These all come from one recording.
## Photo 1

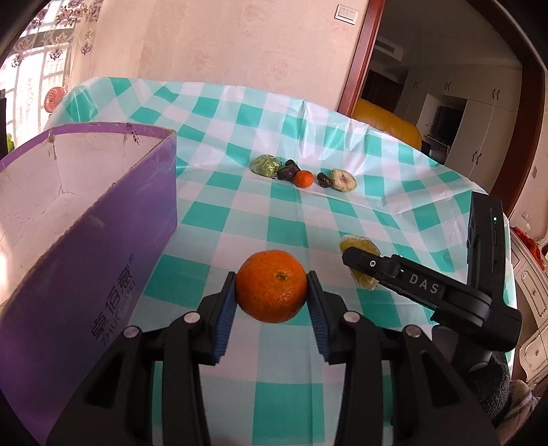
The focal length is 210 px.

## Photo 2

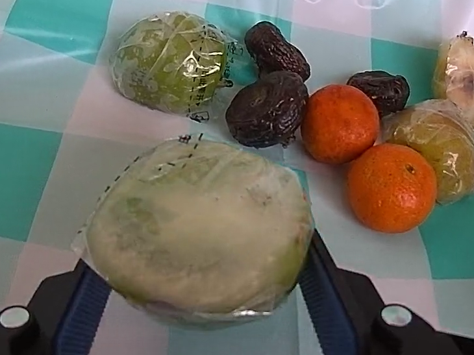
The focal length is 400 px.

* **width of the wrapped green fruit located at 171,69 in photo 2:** 5.9 cm
